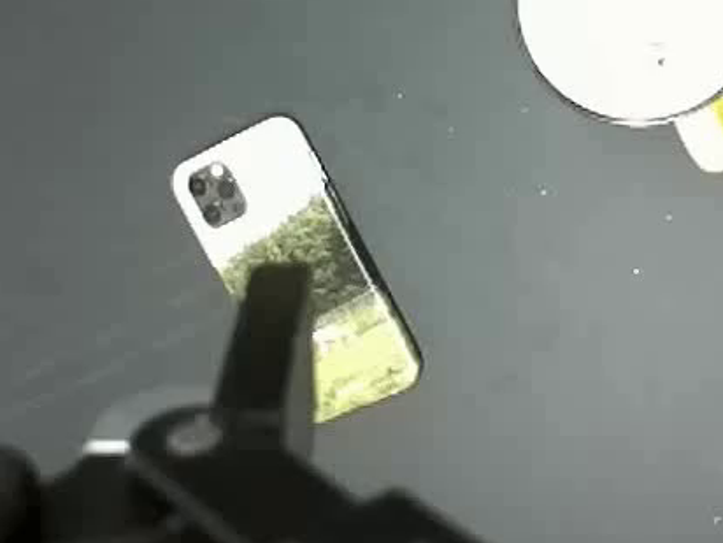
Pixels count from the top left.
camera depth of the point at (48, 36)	657 mm.
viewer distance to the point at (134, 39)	643 mm.
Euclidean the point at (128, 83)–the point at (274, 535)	574 mm.
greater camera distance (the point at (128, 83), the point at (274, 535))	The point at (128, 83).
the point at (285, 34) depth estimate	616 mm.
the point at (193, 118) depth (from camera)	646 mm.
